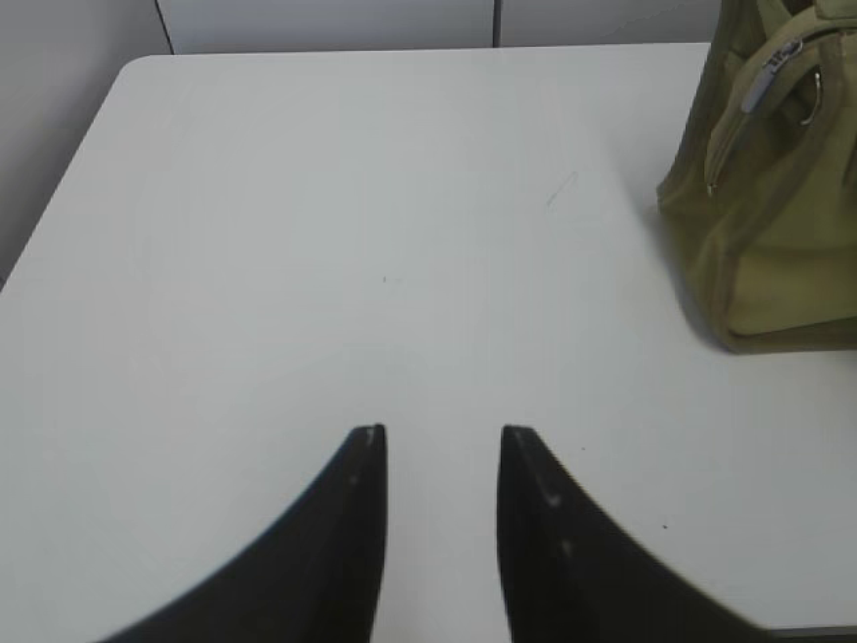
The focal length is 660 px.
How far must the fingertips go to be at the bag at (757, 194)?
(A) 17.2 centimeters
(B) 31.6 centimeters
(C) 9.4 centimeters
(D) 57.9 centimeters
B

